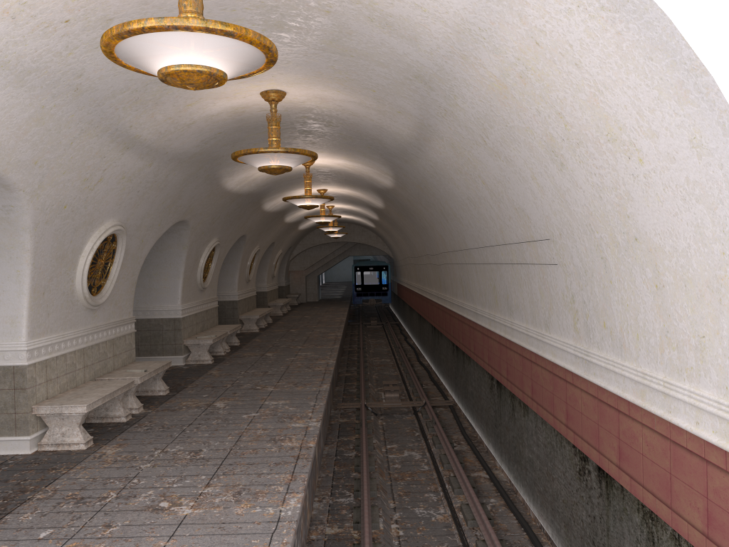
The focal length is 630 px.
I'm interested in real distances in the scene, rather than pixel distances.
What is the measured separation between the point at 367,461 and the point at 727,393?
664 cm

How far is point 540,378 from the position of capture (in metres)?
6.78

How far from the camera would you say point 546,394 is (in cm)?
658

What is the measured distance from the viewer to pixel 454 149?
6878 millimetres

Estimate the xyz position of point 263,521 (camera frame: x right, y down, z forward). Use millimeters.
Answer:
(-786, 1936, 4927)

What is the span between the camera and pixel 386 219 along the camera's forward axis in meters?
20.0

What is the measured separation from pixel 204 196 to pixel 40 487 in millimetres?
6525

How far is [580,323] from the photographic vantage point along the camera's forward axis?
17.8 ft

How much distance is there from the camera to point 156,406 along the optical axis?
9.14 m

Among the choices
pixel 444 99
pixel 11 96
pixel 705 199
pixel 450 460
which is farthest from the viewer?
pixel 450 460

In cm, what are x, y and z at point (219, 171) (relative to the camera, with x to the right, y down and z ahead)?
(-245, -173, 1068)

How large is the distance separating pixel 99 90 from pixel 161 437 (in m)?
3.98

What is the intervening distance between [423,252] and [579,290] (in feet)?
37.8

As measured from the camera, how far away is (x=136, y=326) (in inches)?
508

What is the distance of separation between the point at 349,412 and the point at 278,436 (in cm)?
561

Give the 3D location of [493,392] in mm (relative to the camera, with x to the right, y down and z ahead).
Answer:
(1986, 1832, 9758)

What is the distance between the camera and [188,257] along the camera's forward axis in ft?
42.3

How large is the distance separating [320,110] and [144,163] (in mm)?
2339

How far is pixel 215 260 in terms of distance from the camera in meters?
15.0

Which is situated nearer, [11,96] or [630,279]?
[630,279]

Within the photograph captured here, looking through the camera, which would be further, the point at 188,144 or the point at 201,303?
the point at 201,303

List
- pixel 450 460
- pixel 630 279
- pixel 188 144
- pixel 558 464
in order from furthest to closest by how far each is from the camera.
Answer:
1. pixel 450 460
2. pixel 188 144
3. pixel 558 464
4. pixel 630 279

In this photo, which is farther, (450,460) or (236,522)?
(450,460)
